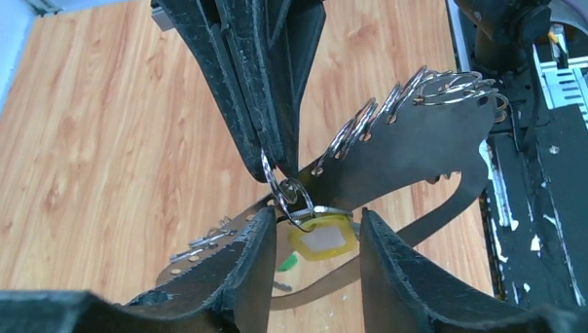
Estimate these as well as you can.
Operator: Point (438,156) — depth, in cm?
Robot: Around 14.3 cm.
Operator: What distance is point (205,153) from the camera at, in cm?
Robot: I'd estimate 56.1 cm.
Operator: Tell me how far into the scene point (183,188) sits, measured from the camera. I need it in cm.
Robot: About 54.7 cm.
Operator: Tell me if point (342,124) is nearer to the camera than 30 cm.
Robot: no
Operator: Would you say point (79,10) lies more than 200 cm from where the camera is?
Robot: no
